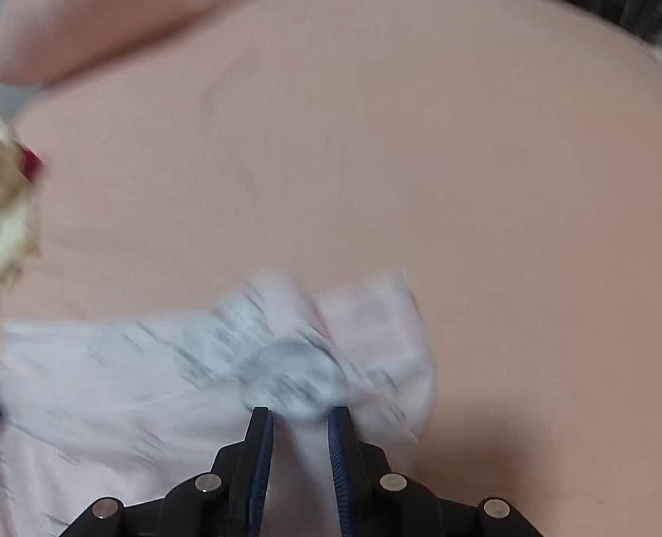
Q: Depth of the point at (x=356, y=498) from the viewer? Reply in plain English.
A: 2.6 inches, roughly.
Q: Given the point at (x=383, y=501) and the point at (x=280, y=516), return the one closer to the camera. Reply in plain English.
A: The point at (x=383, y=501), I think.
Q: Which object lies further away from the lens, the point at (x=409, y=228) or the point at (x=523, y=467)? Reply in plain English.
A: The point at (x=409, y=228).
Q: I'd like the distance from the camera to the point at (x=426, y=306). Reply in plain English.
A: Roughly 6.2 inches.
Q: How far is the point at (x=486, y=477) from where the picture was taken? Reply in plain English.
A: Depth: 4.5 inches.
Q: Kindly provide the distance between the point at (x=383, y=501) and the point at (x=426, y=306). Reply in plain English.
A: About 4.1 inches, straight-line.
